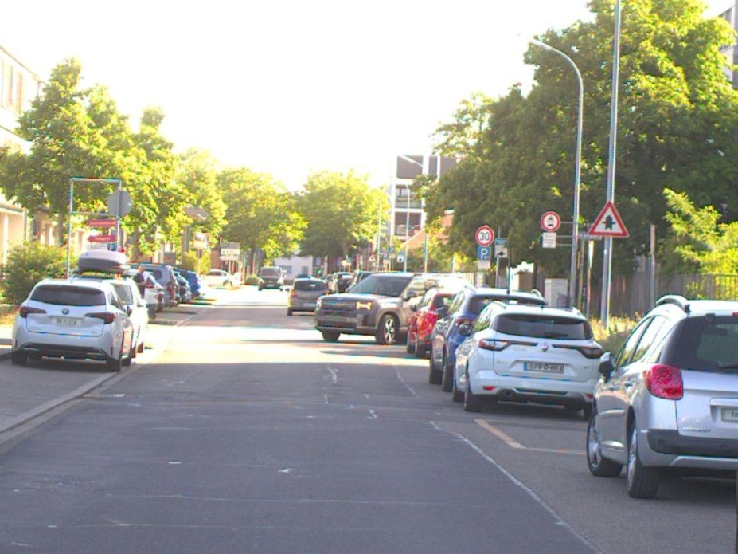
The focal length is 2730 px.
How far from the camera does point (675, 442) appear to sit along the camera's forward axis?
19.9 metres

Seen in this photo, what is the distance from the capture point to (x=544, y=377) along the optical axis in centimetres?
3456

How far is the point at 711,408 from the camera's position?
64.9ft

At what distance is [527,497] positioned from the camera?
2022 cm

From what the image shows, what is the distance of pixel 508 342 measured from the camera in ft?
114

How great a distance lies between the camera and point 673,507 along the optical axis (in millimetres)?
19913

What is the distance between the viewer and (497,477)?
878 inches

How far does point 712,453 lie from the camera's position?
64.8ft
